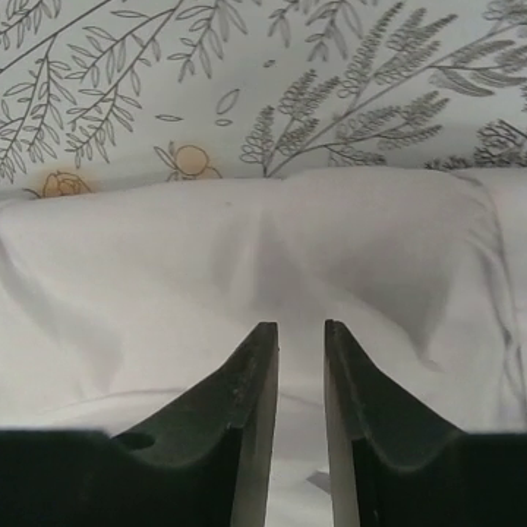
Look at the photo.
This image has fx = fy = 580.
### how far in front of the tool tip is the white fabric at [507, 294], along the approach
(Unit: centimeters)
The along-axis distance from the fingertips to the white fabric at [507, 294] works out to 1.9cm.

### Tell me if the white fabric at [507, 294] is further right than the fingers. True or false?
true

